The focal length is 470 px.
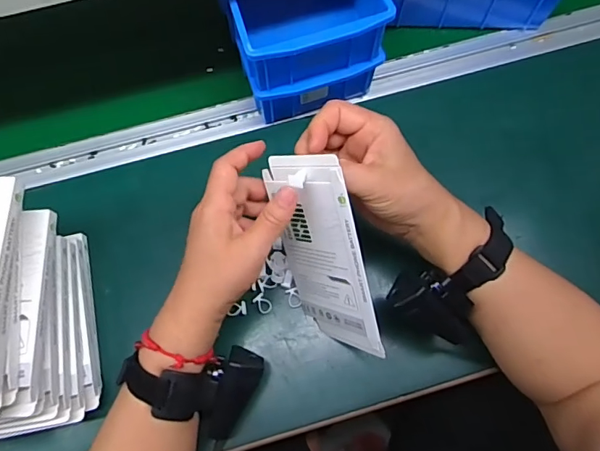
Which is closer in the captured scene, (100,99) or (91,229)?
(91,229)

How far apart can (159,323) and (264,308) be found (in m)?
0.114

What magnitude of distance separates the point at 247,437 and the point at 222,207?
0.208m

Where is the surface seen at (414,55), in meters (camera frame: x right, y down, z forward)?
(0.130, -0.193, 0.536)

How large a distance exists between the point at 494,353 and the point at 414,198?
6.24 inches

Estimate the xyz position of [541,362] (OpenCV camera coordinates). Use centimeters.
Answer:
(18.5, 10.5, 36.6)

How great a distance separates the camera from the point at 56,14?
79.4 cm

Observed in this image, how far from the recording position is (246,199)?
1.293ft

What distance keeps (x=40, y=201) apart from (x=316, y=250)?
269 mm

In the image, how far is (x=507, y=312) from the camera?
1.206 ft

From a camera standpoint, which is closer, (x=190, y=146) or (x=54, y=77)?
(x=190, y=146)

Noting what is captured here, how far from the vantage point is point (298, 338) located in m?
0.433

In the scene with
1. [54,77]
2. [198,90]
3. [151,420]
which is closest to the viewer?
[151,420]

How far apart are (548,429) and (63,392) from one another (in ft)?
1.316

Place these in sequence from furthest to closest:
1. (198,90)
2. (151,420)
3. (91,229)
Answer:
(198,90)
(91,229)
(151,420)

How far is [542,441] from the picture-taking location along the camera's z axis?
40.5 cm

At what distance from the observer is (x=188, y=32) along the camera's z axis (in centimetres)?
87.6

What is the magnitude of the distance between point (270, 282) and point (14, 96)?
66.7 cm

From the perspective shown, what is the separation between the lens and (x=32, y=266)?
35.6 centimetres

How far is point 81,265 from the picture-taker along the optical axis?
1.426 feet

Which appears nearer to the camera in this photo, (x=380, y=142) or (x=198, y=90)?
(x=380, y=142)

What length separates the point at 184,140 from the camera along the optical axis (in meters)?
0.503

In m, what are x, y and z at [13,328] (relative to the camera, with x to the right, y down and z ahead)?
(-0.206, 0.074, 0.334)
